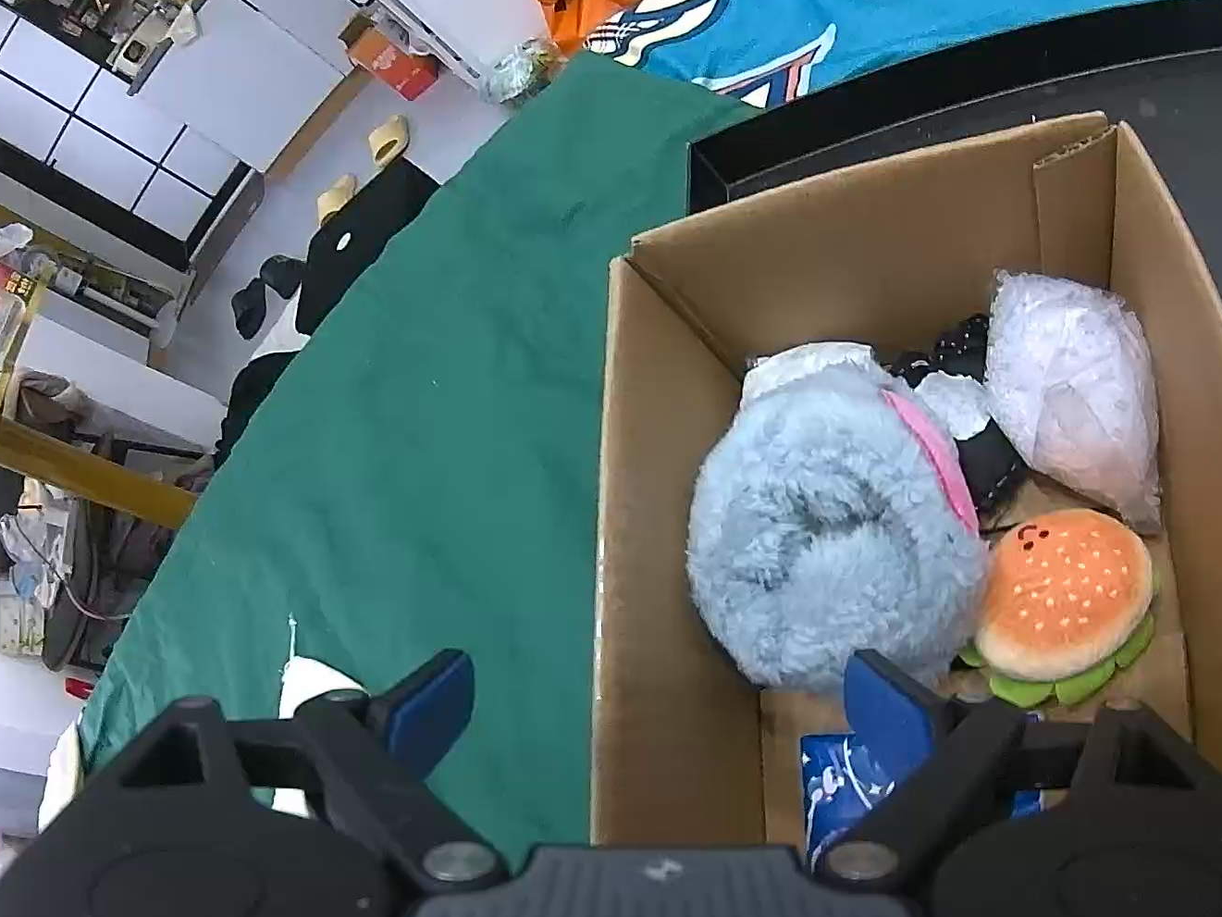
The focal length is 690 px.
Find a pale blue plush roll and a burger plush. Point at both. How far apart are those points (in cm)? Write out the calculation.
Pale blue plush roll: at (820, 537), depth ~ 16.7 cm
Burger plush: at (1065, 611), depth ~ 15.4 cm
Difference across the image ~ 6.8 cm
Depth difference = 16.7 - 15.4 = 1.3 cm
Straight-line distance = sqrt(difference across the image**2 + depth difference**2) = sqrt(6.8**2 + 1.3**2) = 6.9 cm
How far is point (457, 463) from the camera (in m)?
0.37
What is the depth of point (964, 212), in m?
0.17
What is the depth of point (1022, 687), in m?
0.16
